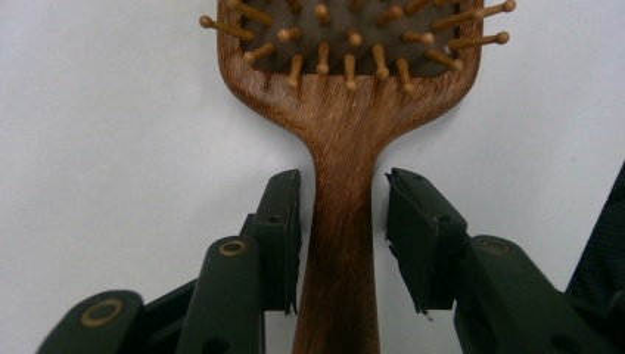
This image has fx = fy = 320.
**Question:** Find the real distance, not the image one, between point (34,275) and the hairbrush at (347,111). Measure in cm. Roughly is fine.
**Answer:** 12 cm

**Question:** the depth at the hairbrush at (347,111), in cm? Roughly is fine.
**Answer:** 9 cm

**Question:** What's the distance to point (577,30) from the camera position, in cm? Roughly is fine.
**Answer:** 11 cm

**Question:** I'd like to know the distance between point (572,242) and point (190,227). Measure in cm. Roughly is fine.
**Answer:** 13 cm

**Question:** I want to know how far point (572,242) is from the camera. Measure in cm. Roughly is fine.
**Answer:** 11 cm

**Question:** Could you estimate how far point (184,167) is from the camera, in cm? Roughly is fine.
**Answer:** 11 cm

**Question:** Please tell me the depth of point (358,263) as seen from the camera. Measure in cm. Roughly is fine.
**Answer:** 9 cm

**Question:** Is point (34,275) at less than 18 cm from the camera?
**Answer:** yes

